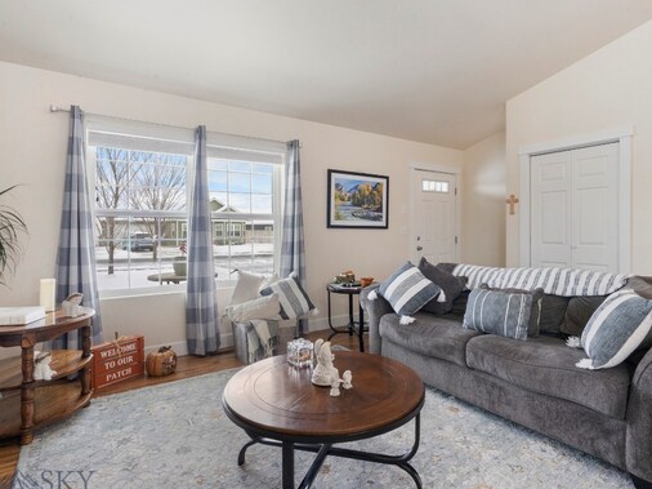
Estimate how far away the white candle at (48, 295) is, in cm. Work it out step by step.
Edges: (47, 278), (47, 312)
Actual size ~ 21.8 cm
Apparent size = 312 - 278 = 34 px
Focal length ~ 390 px
Distance = focal length * actual size / apparent size = 390 * 21.8 / 34 = 250.1 cm
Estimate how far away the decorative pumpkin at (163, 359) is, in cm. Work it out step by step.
Edges: (145, 361), (177, 361)
Actual size ~ 24.9 cm
Apparent size = 177 - 145 = 32 px
Distance = focal length * actual size / apparent size = 390 * 24.9 / 32 = 303.5 cm
